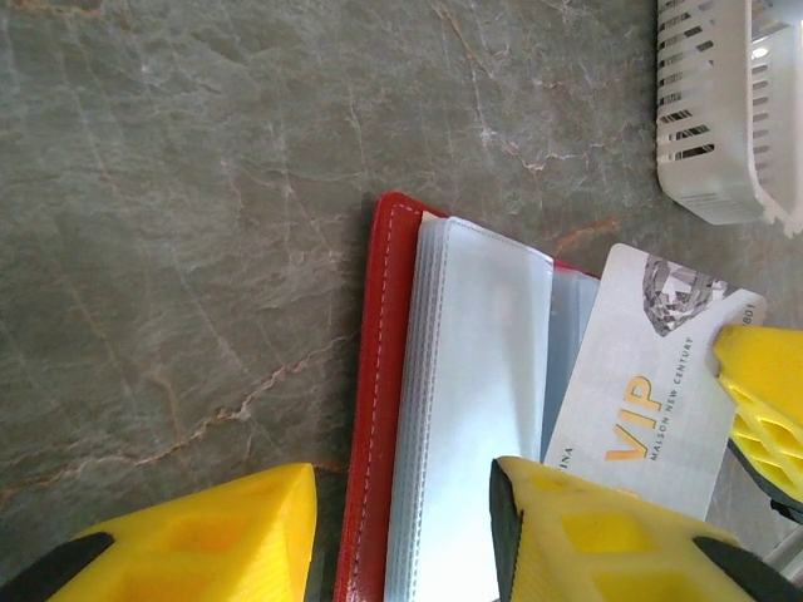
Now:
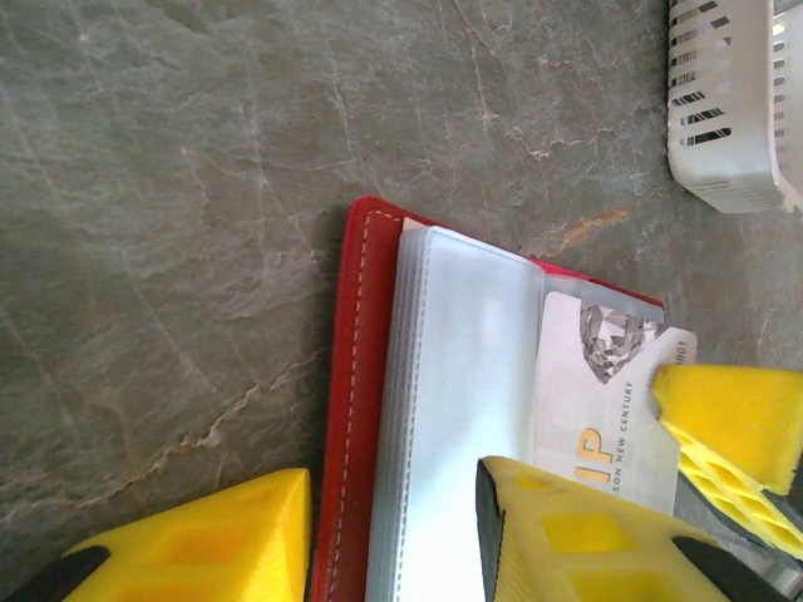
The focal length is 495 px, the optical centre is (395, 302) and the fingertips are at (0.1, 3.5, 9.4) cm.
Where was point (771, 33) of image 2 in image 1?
[749, 56]
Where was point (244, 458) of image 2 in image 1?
[270, 431]
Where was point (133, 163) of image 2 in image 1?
[182, 173]
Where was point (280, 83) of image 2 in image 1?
[304, 105]
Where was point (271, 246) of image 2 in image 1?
[295, 246]
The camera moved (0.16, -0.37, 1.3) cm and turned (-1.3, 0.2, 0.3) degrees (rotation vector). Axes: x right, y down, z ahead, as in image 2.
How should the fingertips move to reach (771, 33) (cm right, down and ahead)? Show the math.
Match in image 1: (749, 56)
Lens distortion: small, but the shift is too small to rely on once the turn is undone
Depth by eye ≈ 18.9 cm
Right of the camera ≈ 14.5 cm
Down from the camera ≈ -10.4 cm
Offset = (right, down, depth) - fingertips = (14.5, -10.4, 18.9) - (0.1, 3.5, 9.4) = (14.4, -13.9, 9.5) cm
Between the fingers? no
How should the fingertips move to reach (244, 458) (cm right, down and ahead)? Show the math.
Match in image 1: (270, 431)
Lens distortion: small
Corrected for the turn = (270, 431) rotated by (1.3, -0.2, -0.3) degrees = (270, 420)
Shift in y = 420 - 458 = -38 px
Pixels from centre = 420 - 302 = 118 px
Depth = (focal length · move down - pixels from centre · move ahead) / shift = (495 · (-0.37) - 118 · 1.3) / (-38) = (-183.15 - 153.4) / (-38) = -336.55 / (-38) = 8.9 cm
Right of the camera = (x - centre x) · depth / focal length = (244 - 395) · 8.9 / 495 = -2.7 cm
Down from the camera = (y - centre y) · depth / focal length = (458 - 302) · 8.9 / 495 = 2.8 cm
Offset = (right, down, depth) - fingertips = (-2.7, 2.8, 8.9) - (0.1, 3.5, 9.4) = (-2.8, -0.7, -0.5) cm
Between the fingers? maybe
